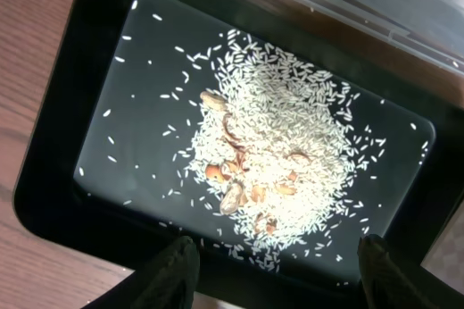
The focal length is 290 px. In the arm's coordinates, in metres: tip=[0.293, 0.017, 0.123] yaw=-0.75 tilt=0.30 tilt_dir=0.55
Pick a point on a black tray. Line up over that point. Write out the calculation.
Black tray: pixel (115, 234)
Spot straight below the gripper: (260, 166)
Offset right in the image: about -0.108 m
Offset up in the image: about -0.050 m
Image right, in the arm's axes = (cos(yaw), sin(yaw)) = (cos(-0.75), sin(-0.75)) = (0.732, -0.682)
Image up, in the arm's axes = (-sin(yaw), cos(yaw)) = (0.682, 0.732)
Move = offset right * image right + offset up * image up = -0.108 * (0.732, -0.682) + (-0.050) * (0.682, 0.732) = (-0.113, 0.037) m
New position = tip + move = (0.293, 0.017) + (-0.113, 0.037) = (0.180, 0.054) m
Length of the move = sqrt((-0.113)^2 + 0.037^2) = 0.119 m
Lined up already (within 0.02 m)? 0.119 >= 0.02, so no
